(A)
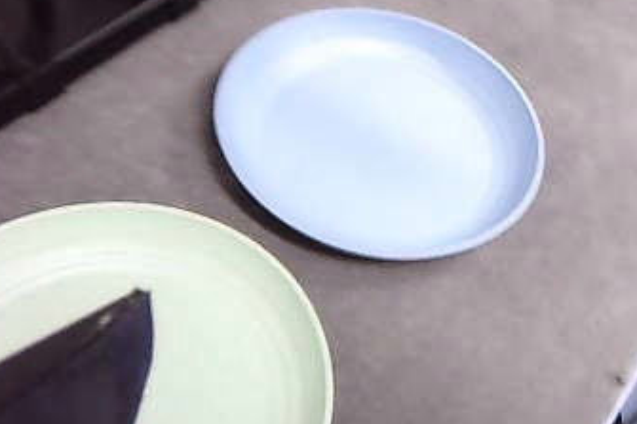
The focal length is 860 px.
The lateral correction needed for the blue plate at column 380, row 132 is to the left.
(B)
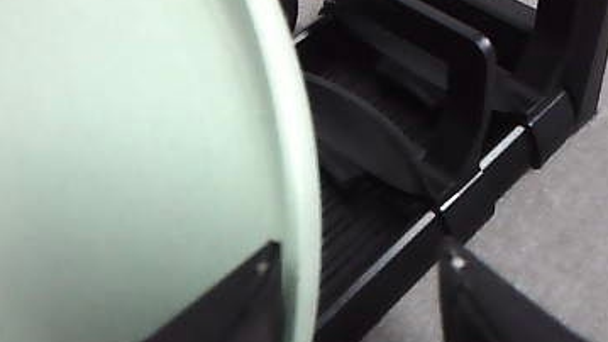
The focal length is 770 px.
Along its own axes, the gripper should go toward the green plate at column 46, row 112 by 8 centimeters left and 0 centimeters up.
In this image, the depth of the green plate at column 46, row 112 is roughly 19 centimeters.
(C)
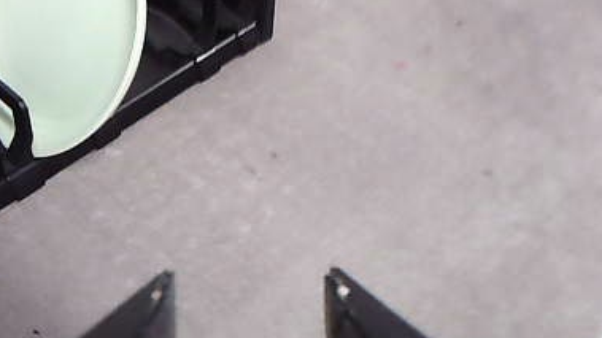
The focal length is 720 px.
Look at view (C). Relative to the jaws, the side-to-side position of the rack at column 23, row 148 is 16 centimeters left.
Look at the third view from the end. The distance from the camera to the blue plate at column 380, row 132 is 54 centimeters.
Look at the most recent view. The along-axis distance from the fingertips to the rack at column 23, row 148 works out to 36 centimeters.
